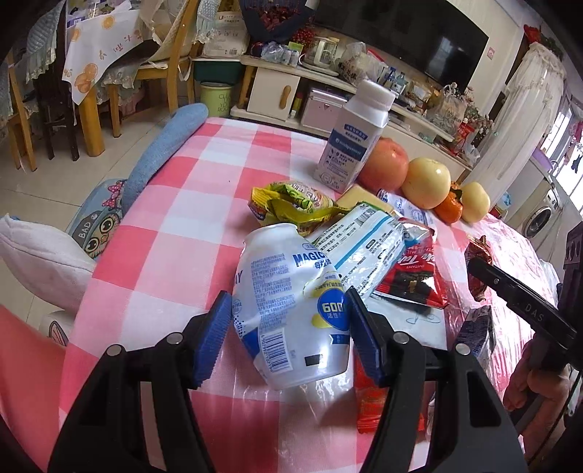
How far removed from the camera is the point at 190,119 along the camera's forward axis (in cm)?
26.7

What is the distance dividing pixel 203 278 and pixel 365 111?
0.699 feet

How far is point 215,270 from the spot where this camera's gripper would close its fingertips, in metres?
0.06

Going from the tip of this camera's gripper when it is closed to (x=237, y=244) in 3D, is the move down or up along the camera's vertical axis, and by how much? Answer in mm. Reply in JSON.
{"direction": "up", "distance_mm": 29}

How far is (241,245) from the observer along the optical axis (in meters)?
0.18

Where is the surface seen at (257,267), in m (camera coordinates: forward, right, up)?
(0.116, -0.016, -0.016)

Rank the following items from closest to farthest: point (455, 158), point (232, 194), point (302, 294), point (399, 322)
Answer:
point (302, 294) → point (399, 322) → point (232, 194) → point (455, 158)

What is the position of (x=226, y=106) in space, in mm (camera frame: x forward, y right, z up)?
(1181, -385, 814)

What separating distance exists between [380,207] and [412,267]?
0.08 meters

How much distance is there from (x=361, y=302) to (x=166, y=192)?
19.8 cm

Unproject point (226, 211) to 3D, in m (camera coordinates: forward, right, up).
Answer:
(0.200, -0.057, 0.024)

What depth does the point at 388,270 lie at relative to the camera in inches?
6.12

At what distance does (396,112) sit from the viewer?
1141mm

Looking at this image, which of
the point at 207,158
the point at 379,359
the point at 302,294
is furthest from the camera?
the point at 207,158

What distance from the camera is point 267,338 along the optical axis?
0.304 ft

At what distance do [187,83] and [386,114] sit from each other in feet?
4.58

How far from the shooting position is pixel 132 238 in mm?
155

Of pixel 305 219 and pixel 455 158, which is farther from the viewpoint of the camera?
pixel 455 158

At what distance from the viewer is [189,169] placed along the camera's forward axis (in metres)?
0.23

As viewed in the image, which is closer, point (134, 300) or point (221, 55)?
point (134, 300)

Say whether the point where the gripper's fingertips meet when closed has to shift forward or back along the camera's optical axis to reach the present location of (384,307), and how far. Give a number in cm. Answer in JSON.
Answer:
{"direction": "forward", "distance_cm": 3.0}

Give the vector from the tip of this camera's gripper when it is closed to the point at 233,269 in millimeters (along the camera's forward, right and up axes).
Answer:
(35, -42, 10)

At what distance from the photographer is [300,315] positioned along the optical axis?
97mm

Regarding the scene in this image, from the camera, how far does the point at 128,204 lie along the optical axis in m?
0.19

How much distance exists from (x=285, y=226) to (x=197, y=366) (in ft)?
0.30

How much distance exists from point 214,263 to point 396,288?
0.15m

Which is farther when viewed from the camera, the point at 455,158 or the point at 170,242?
the point at 455,158
